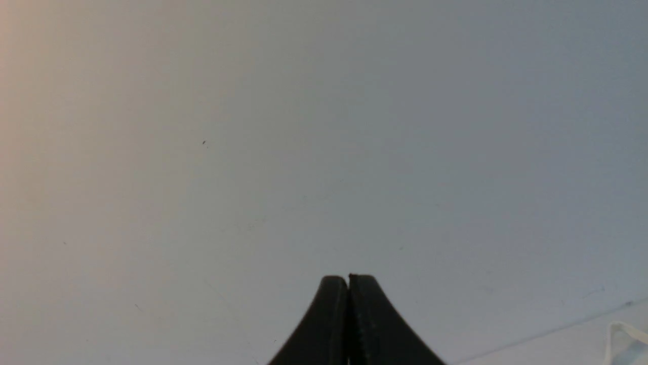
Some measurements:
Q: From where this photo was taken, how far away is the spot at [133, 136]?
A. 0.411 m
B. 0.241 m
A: A
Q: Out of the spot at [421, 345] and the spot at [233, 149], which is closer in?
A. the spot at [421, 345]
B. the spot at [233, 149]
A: A
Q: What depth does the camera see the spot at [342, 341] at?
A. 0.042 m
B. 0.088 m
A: B
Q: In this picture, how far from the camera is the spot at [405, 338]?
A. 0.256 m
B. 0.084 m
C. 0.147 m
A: B
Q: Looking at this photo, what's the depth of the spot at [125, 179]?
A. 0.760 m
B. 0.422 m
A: B
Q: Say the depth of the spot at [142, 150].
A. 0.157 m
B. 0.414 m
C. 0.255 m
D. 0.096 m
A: B
